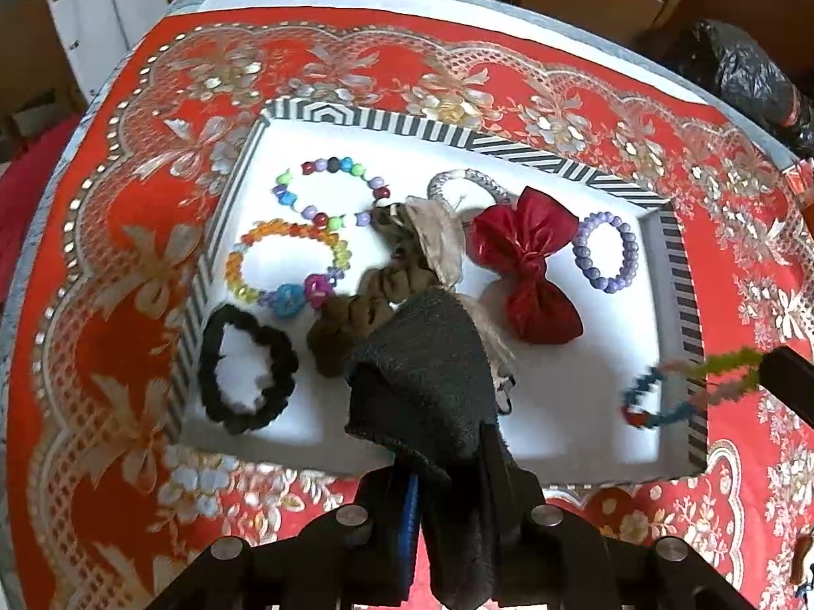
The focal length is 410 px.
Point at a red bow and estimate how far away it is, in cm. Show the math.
Location: (511, 240)
Endpoints: (507, 205), (578, 335)
Size in the image = sqrt((578 - 507)**2 + (335 - 205)**2) = 148 px
Actual size ~ 10.1 cm
Distance from the camera = focal length * actual size / size in the image = 410 * 10.1 / 148 = 28.0 cm
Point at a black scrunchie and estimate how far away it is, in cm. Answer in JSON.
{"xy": [282, 357], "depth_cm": 21.3}
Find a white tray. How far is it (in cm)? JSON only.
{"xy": [567, 432], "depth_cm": 25.4}
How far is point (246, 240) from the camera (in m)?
0.227
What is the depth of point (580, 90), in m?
0.386
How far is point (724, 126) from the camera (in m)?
0.453
